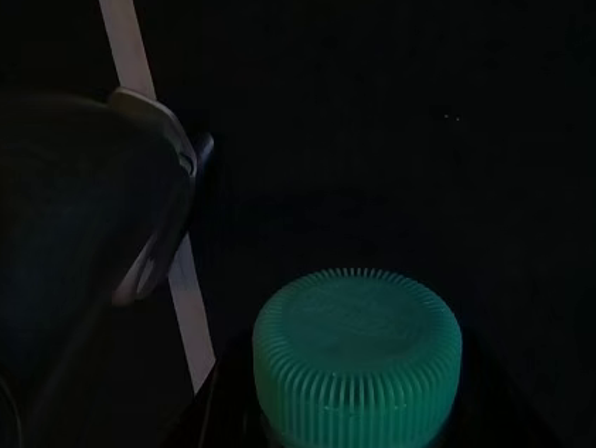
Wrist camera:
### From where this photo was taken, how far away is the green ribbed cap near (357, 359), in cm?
Looks like 6.8 centimeters.

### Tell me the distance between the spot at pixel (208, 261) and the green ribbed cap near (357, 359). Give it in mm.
That's roughly 516 millimeters.

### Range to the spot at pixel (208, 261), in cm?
It's about 57.5 centimeters away.

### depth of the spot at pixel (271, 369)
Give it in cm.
It's 6.9 centimeters away.

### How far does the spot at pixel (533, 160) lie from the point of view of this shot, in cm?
I'd estimate 58.7 centimeters.

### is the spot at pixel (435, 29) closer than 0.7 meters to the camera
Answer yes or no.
Yes.

